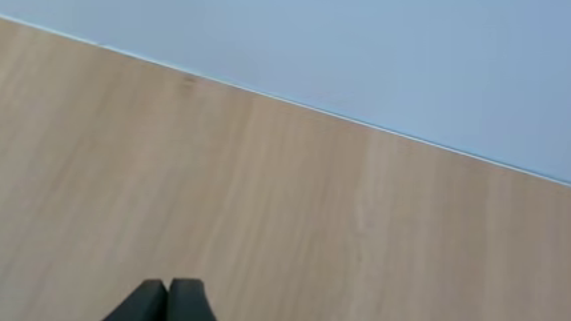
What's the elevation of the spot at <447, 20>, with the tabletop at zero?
About 10.6 centimeters
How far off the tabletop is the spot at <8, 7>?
About 1.6 centimeters
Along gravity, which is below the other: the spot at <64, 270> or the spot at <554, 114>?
The spot at <64, 270>
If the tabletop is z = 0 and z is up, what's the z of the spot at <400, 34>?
About 8.9 centimeters
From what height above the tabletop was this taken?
About 28.7 centimeters
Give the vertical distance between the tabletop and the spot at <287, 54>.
About 4.9 centimeters
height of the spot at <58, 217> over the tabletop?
About 0.0 centimeters
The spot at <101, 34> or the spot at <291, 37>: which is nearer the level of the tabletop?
The spot at <101, 34>
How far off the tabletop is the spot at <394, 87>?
About 4.6 centimeters
